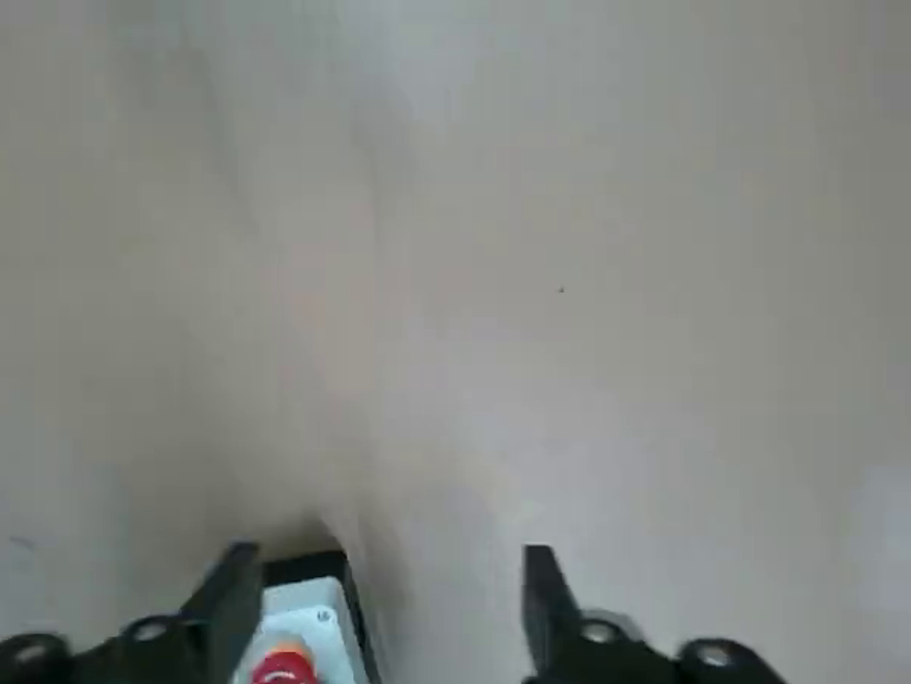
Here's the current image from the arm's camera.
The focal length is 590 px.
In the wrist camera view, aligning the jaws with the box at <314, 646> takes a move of 0.060 m to the left and 0.133 m down.
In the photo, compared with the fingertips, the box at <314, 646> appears lower.
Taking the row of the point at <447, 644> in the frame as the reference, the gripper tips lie above it.
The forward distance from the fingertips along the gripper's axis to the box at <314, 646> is 0.174 m.
